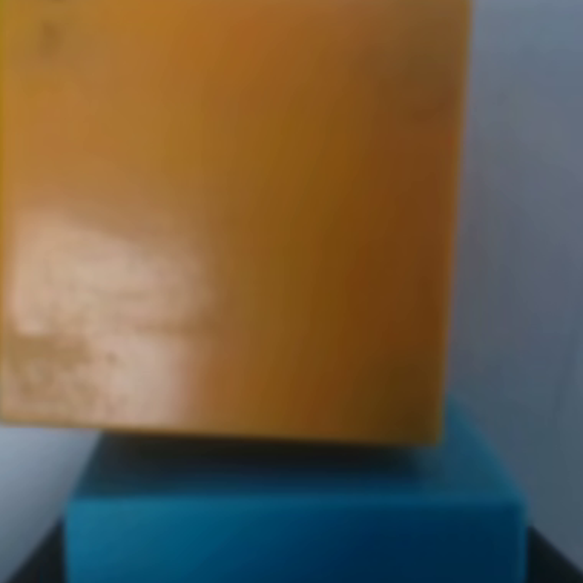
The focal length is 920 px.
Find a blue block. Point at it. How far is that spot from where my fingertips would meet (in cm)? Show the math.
Where the fingertips would meet: pixel (272, 548), depth: about 12.0 cm
Blue block: pixel (293, 576), depth: about 9.3 cm
Forward = object depth - fingertip depth = 9.3 - 12.0 = -2.7 cm
Right of the fingertips: about 0.1 cm
Down from the fingertips: about -0.4 cm
Total distance = sqrt(forward^2 + right^2 + down^2) = sqrt((-2.7)^2 + 0.1^2 + (-0.4)^2) = 2.7 cm
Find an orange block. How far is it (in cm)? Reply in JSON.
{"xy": [226, 206], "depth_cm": 8.9}
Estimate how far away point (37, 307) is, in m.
0.091
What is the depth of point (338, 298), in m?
0.089
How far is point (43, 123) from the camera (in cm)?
8.9
